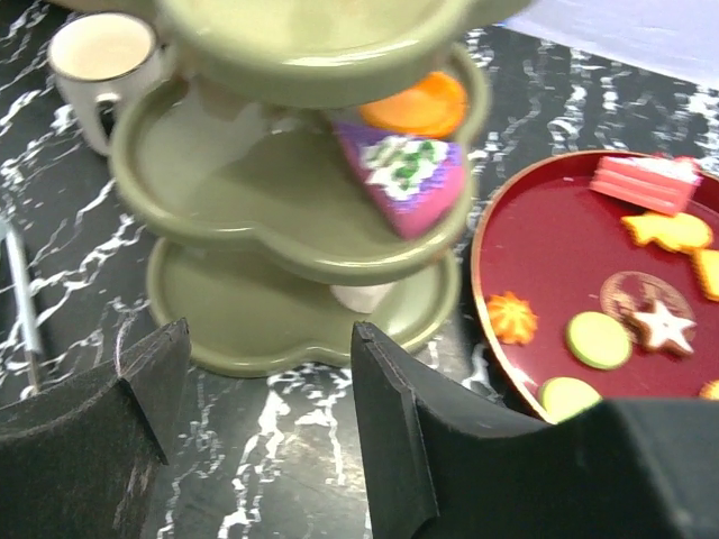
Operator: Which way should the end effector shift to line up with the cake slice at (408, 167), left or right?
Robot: right
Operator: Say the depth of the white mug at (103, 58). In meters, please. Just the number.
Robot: 0.386
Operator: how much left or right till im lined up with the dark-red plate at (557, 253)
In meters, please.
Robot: right by 0.241
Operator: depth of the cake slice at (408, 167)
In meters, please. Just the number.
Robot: 0.242
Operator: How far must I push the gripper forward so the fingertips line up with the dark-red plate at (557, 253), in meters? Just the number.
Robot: 0.198
